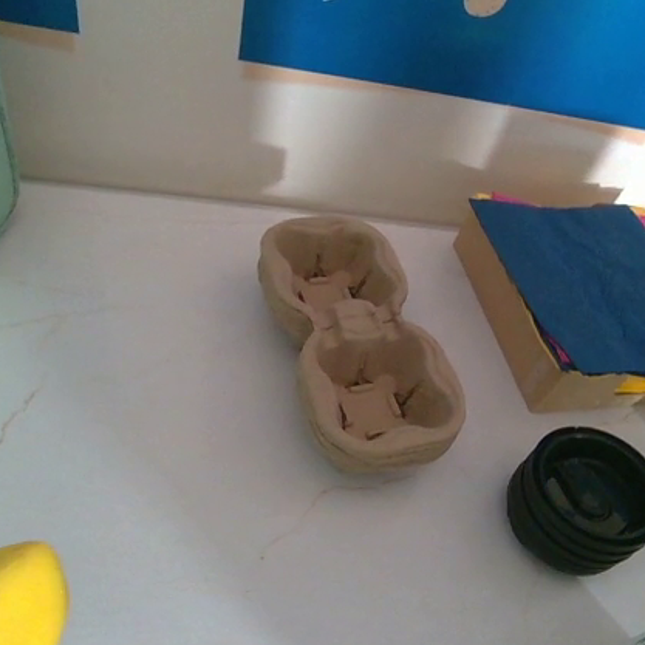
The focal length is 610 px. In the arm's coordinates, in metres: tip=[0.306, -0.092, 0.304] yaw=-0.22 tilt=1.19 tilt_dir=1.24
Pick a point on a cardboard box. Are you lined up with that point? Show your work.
Cardboard box: pixel (549, 389)
Where the gripper would land, going straight down: below the image
Gap right in the image ≈ 0.224 m
Gap up in the image ≈ 0.256 m
Image right, in the arm's axes = (cos(yaw), sin(yaw)) = (cos(-0.22), sin(-0.22)) = (0.976, -0.218)
Image up, in the arm's axes = (-sin(yaw), cos(yaw)) = (0.218, 0.976)
Move = gap right × image right + gap up × image up = 0.224 × (0.976, -0.218) + 0.256 × (0.218, 0.976) = (0.274, 0.201) m
New position = tip + move = (0.306, -0.092) + (0.274, 0.201) = (0.580, 0.109) m
Length of the move = √(0.274² + 0.201²) = 0.340 m
Lined up (within 0.02 m)? 0.340 ≥ 0.02, so no
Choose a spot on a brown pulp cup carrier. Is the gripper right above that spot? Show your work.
Brown pulp cup carrier: pixel (378, 384)
Where the gripper would land, going straight down: below the image
Gap right in the image ≈ 0.084 m
Gap up in the image ≈ 0.240 m
Image right, in the arm's axes = (cos(yaw), sin(yaw)) = (cos(-0.22), sin(-0.22)) = (0.976, -0.218)
Image up, in the arm's axes = (-sin(yaw), cos(yaw)) = (0.218, 0.976)
Move = gap right × image right + gap up × image up = 0.084 × (0.976, -0.218) + 0.240 × (0.218, 0.976) = (0.134, 0.216) m
New position = tip + move = (0.306, -0.092) + (0.134, 0.216) = (0.440, 0.124) m
Length of the move = √(0.134² + 0.216²) = 0.254 m
Lined up (within 0.02 m)? 0.254 ≥ 0.02, so no
